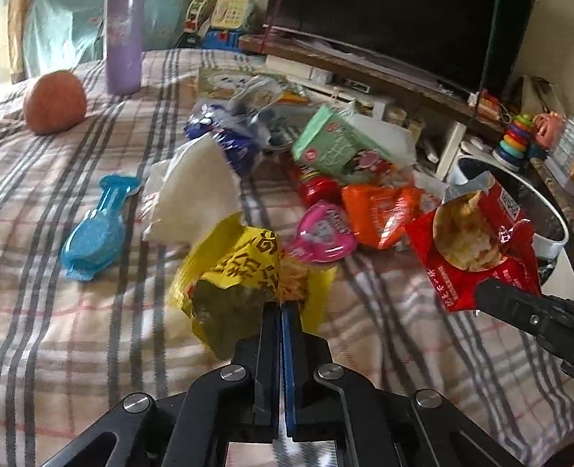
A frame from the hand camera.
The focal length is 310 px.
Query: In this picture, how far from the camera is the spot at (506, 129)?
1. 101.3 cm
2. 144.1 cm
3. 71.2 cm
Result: 1
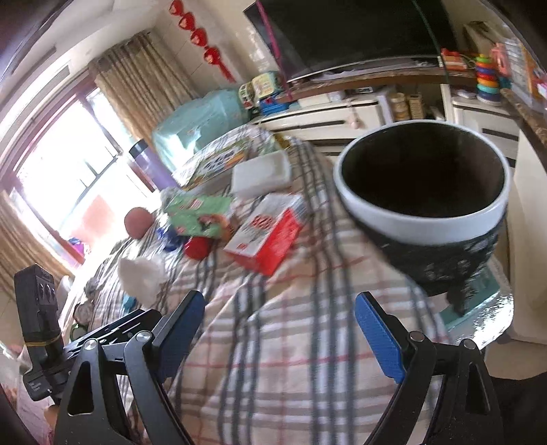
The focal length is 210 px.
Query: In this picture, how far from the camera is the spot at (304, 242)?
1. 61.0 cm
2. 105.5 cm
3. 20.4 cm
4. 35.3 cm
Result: 3
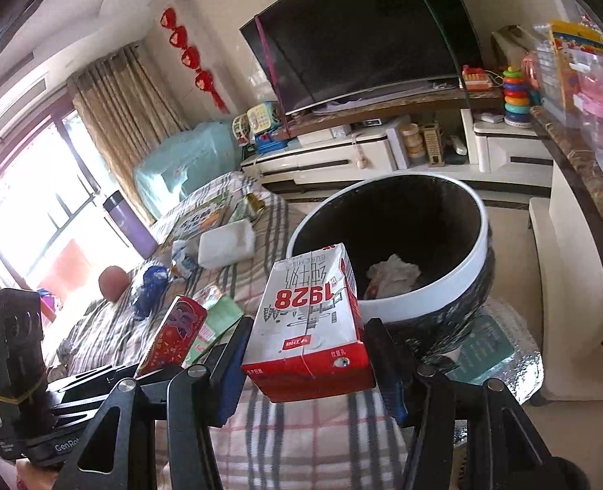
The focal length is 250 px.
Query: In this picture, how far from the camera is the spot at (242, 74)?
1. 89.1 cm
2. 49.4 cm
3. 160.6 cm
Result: 3
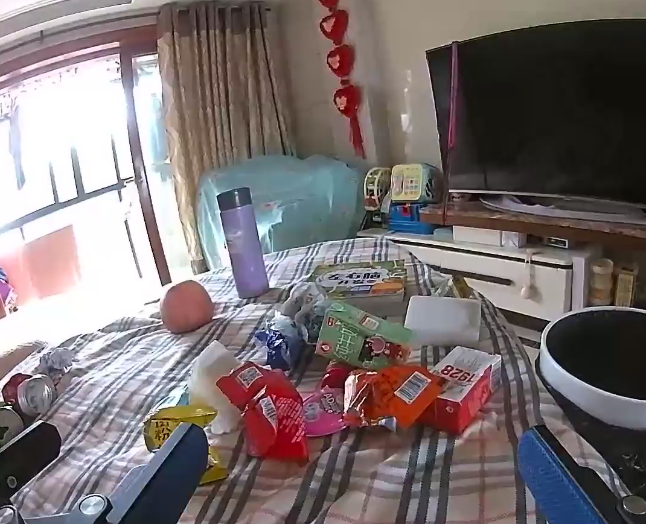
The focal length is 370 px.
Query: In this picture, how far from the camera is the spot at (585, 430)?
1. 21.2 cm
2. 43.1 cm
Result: 1
